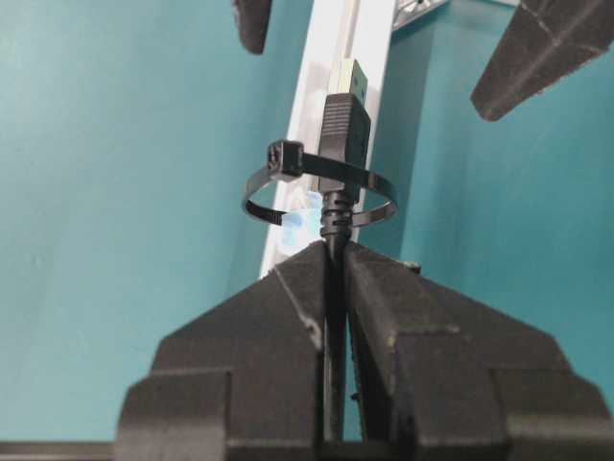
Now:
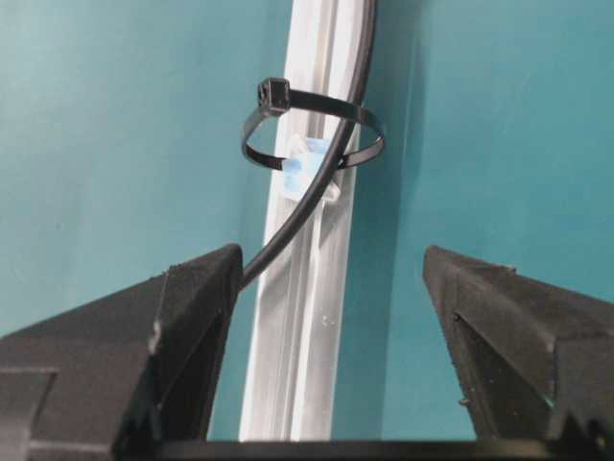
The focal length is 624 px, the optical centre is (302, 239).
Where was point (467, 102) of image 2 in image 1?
[476, 165]
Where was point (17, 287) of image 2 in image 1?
out of view
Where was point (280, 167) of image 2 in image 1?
[280, 222]
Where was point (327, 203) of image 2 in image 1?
hidden
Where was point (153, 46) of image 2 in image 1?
[153, 77]
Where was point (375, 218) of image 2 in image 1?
hidden
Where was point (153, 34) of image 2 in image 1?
[155, 64]
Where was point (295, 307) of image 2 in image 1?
hidden
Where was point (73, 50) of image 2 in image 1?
[68, 73]
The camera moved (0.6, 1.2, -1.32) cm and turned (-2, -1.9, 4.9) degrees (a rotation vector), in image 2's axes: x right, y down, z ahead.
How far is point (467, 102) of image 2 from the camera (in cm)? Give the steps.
Same point in image 1: (476, 165)
Lens distortion: small
With the camera's turn undone = (476, 165) rotated by (2, 1.9, -4.9) degrees = (491, 126)
Shift in x = 491 - 467 = 24 px
Pixels from centre = 491 - 302 = 189 px
Depth = (focal length * move right - pixels from centre * move ahead) / shift = (624 * 0.6 - 189 * (-1.32)) / 24 = (374.4 - (-249.48)) / 24 = 623.88 / 24 = 26.0 cm
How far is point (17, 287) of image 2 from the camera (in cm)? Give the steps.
Same point in image 1: out of view, so can't triangulate
Depth ≈ 22.9 cm
